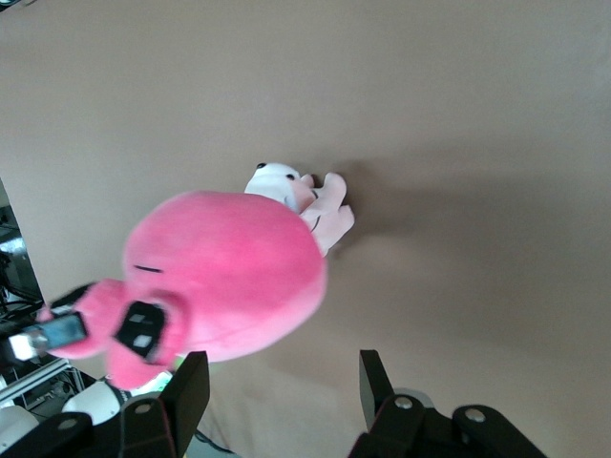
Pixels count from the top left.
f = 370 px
Question: Work out how far the pink toy seen at (x=229, y=277) is from the camera's viewpoint.
[a] 11in [b] 6in
Answer: [a]

Question: Work out how far the spot at (x=79, y=90) is from the camera's viewpoint.
[a] 35in [b] 16in
Answer: [a]

Question: Work out how far the spot at (x=96, y=366) is from the camera's viewpoint.
[a] 53in [b] 32in [c] 87in [d] 142in
Answer: [a]

Question: Work out how far the spot at (x=147, y=406) is from the camera's viewpoint.
[a] 4in [b] 2in
Answer: [a]

Question: Work out how far the spot at (x=235, y=212) is from the camera's viewpoint.
[a] 8in [b] 12in [c] 19in
Answer: [b]

Question: Work out how far the spot at (x=243, y=438) is from the camera's viewpoint.
[a] 9in [b] 4in [c] 38in [d] 18in
Answer: [c]

Question: Find the depth of the spot at (x=24, y=175).
[a] 47in [b] 18in [c] 29in
Answer: [a]

Question: Give me the depth of the spot at (x=524, y=78).
[a] 8in [b] 17in [c] 11in [d] 24in
Answer: [b]

